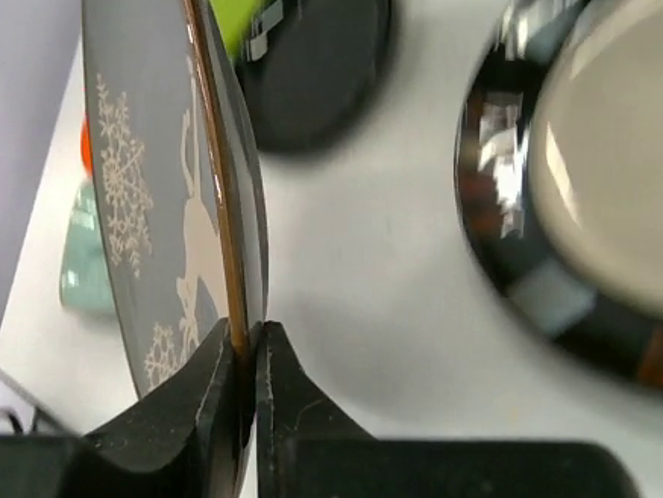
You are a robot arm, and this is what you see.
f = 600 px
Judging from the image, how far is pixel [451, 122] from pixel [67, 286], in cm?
approx. 39.7 cm
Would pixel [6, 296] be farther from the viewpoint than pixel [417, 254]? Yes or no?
yes
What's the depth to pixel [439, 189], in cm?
approx. 32.9 cm
